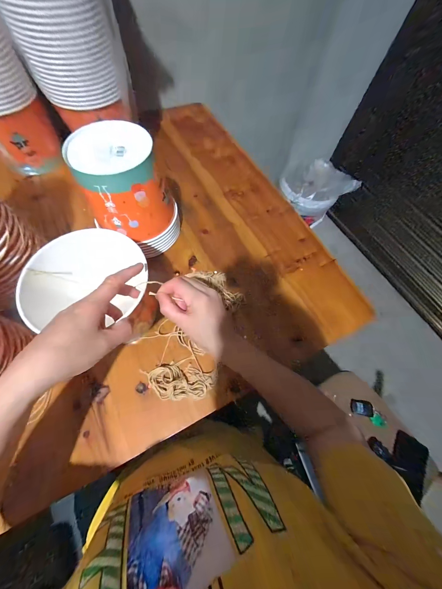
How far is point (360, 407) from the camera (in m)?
0.62
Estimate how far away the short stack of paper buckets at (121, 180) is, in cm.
40.3
